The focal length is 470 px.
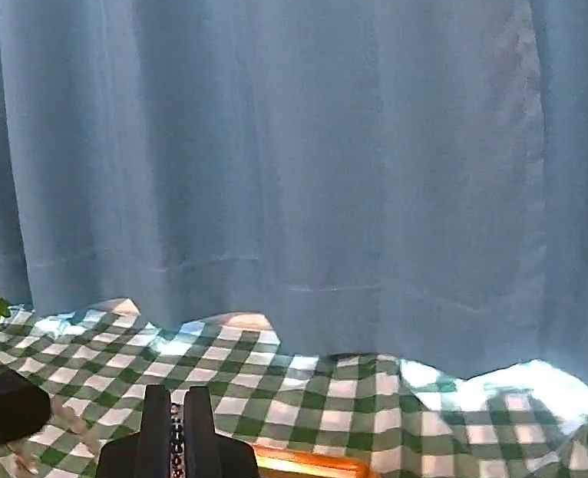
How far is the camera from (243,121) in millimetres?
575

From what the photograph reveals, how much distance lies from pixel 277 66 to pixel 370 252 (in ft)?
0.736

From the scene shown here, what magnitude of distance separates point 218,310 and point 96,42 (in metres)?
0.425

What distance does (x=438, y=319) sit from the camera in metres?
0.521

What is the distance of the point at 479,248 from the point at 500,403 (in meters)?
0.185

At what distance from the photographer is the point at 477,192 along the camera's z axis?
468 mm

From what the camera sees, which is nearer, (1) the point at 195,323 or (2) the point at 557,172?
(2) the point at 557,172

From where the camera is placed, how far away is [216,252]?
0.644 metres

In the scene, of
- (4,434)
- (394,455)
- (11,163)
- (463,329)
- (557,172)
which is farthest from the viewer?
(11,163)

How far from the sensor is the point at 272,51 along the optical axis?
0.482 m

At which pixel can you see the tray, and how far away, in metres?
[325, 475], 0.403 metres

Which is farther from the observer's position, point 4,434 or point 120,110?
point 120,110

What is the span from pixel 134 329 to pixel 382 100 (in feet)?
1.598

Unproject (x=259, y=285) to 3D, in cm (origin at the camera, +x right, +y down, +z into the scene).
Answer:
(-4.7, 6.5, 65.6)

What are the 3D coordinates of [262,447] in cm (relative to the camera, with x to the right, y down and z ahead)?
(-2.3, 19.9, 42.2)

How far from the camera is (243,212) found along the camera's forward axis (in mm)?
624

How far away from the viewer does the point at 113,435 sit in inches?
17.16

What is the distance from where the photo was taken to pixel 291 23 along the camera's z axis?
1.537 feet
